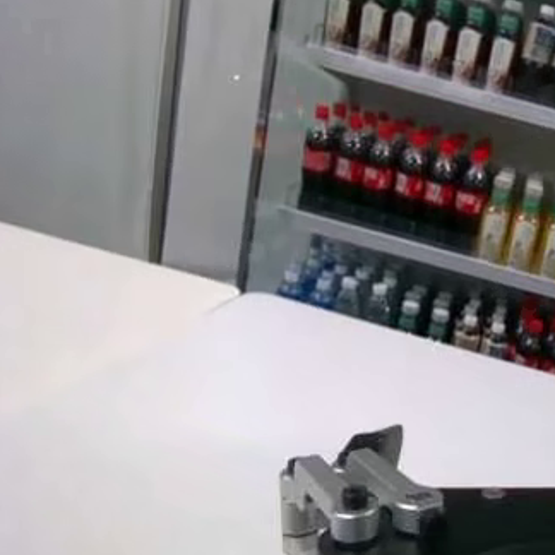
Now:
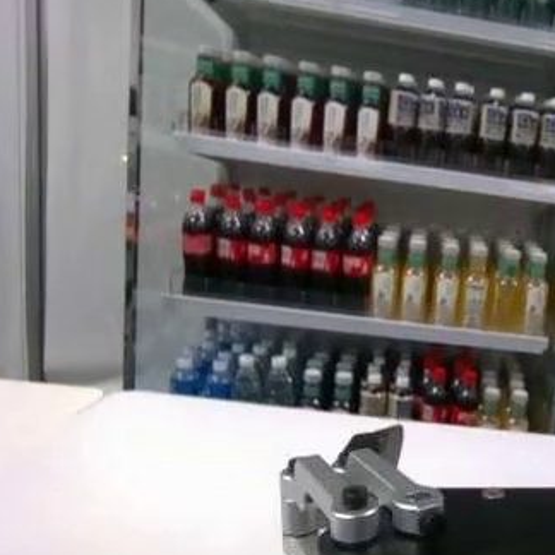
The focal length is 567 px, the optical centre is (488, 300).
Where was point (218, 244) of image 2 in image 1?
[337, 162]
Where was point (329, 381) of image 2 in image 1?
[426, 315]
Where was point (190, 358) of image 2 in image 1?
[297, 273]
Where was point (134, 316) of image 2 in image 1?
[252, 225]
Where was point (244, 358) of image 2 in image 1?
[346, 280]
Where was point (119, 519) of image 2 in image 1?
[258, 418]
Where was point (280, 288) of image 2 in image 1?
[390, 215]
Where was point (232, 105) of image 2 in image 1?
[367, 21]
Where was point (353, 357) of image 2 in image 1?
[451, 295]
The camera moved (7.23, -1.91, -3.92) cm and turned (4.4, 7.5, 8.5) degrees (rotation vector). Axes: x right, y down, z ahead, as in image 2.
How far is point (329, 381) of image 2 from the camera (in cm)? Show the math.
In image 1: (426, 315)
Lens distortion: small
Corrected for the turn = (426, 315) rotated by (-4.4, -7.5, -8.5) degrees = (355, 374)
Disparity in x = 355 − 329 = 26 px
Pixels from centre = 355 − 488 = -133 px
Depth = (focal length × move right − pixels from centre × move ahead) / disparity = (567 × 7.23 − (-133) × (-3.92)) / 26 = (4099.41 − 521.36) / 26 = 3578.05 / 26 = 137.6 cm
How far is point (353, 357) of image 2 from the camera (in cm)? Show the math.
In image 1: (451, 295)
Lens distortion: small
Corrected for the turn = (451, 295) rotated by (-4.4, -7.5, -8.5) degrees = (378, 350)
Disparity in x = 378 − 353 = 25 px
Pixels from centre = 378 − 488 = -110 px
Depth = (focal length × move right − pixels from centre × move ahead) / disparity = (567 × 7.23 − (-110) × (-3.92)) / 25 = (4099.41 − 431.2) / 25 = 3668.21 / 25 = 146.7 cm
